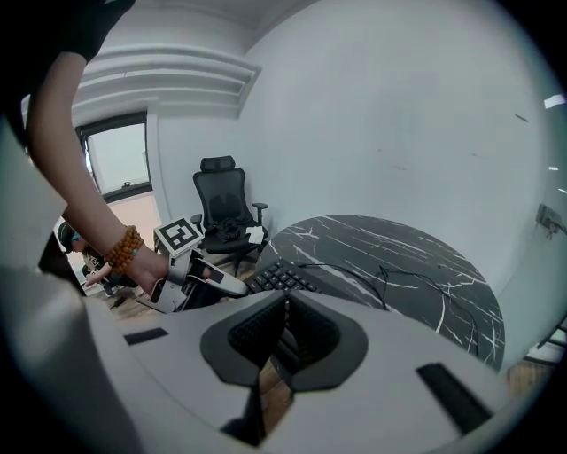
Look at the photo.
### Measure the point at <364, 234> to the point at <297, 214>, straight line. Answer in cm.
Looks like 66.1 cm.

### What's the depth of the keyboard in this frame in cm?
It's 30.2 cm away.

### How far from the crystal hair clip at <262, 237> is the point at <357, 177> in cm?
I don't see a crystal hair clip.

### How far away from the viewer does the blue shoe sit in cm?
The camera can't see the blue shoe from here.

